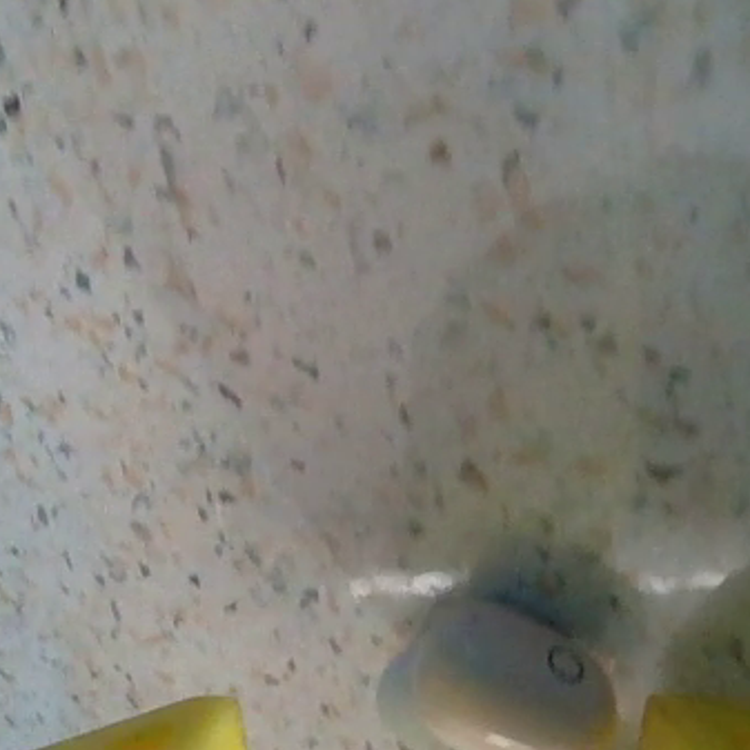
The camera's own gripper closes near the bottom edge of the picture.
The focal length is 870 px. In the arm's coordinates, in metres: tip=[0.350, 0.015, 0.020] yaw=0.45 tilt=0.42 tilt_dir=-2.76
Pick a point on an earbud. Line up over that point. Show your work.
Earbud: at (519, 693)
Going straight down, the gripper lands at: (441, 739)
Gap right in the image ≈ 0.009 m
Gap up in the image ≈ 0.010 m
Image right, in the arm's axes = (cos(yaw), sin(yaw)) = (cos(0.45), sin(0.45)) = (0.900, 0.435)
Image up, in the arm's axes = (-sin(yaw), cos(yaw)) = (-0.435, 0.900)
Move = gap right × image right + gap up × image up = 0.009 × (0.900, 0.435) + 0.010 × (-0.435, 0.900) = (0.004, 0.013) m
Goal = tip + move = (0.350, 0.015) + (0.004, 0.013) = (0.354, 0.028) m
Distance to move = √(0.004² + 0.013²) = 0.014 m
Lined up before the move (within 0.02 m)? 0.014 < 0.02, so yes
